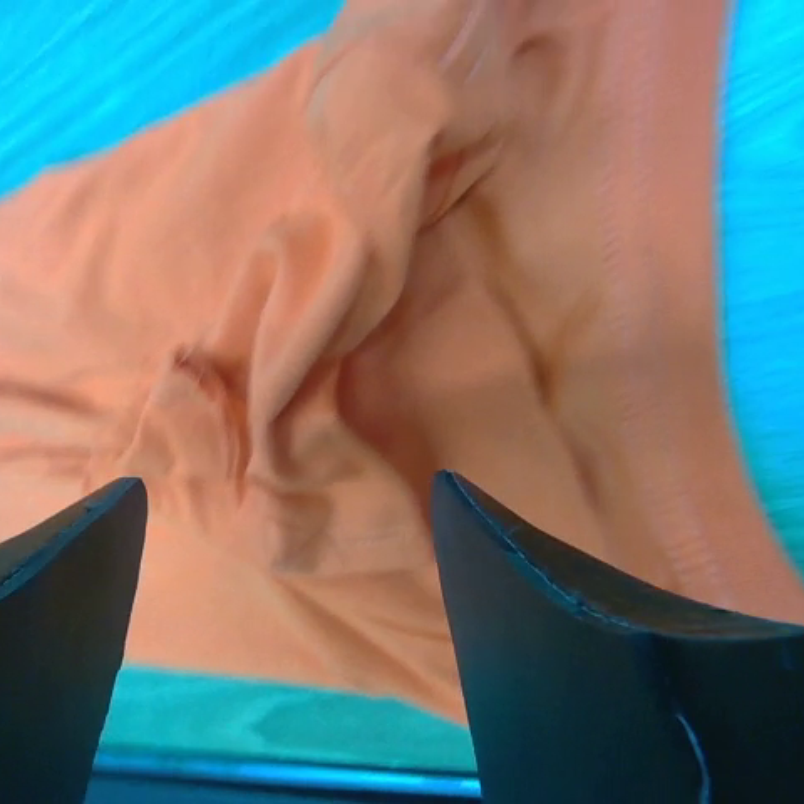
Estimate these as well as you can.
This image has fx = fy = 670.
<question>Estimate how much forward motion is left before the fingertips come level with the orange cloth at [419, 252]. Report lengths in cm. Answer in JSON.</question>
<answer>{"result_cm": 8.2}</answer>
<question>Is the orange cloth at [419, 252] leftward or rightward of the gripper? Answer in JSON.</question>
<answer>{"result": "right"}</answer>
